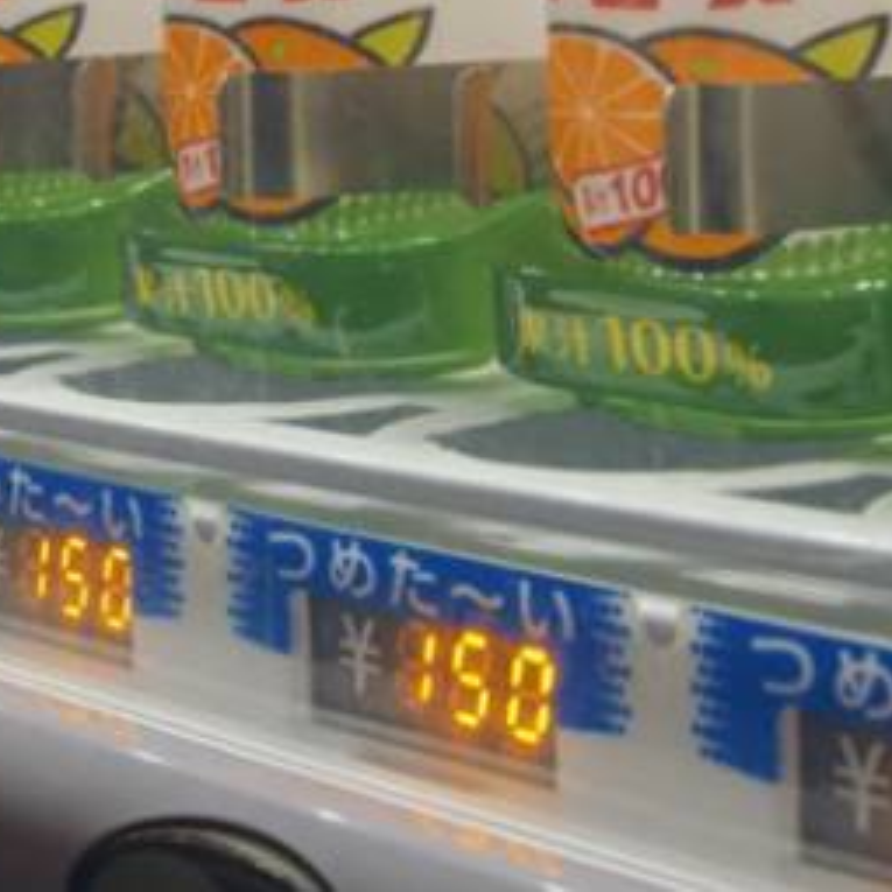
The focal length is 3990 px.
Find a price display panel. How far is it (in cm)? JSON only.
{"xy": [435, 683], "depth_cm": 49.7}
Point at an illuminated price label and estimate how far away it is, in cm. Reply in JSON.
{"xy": [40, 543], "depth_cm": 55.5}
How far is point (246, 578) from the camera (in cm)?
51.8
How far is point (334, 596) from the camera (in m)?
0.509
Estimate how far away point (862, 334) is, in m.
0.499
